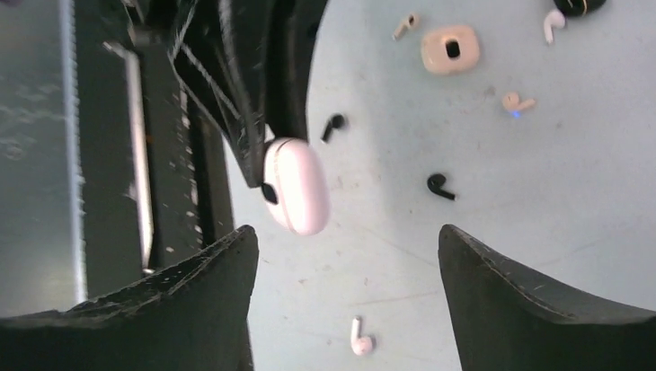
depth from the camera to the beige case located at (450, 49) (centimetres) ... 36
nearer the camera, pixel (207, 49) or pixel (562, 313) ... pixel (562, 313)
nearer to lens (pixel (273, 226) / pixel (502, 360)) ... pixel (502, 360)
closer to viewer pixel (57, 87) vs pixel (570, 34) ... pixel (570, 34)
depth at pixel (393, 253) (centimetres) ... 35
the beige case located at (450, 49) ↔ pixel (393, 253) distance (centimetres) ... 20
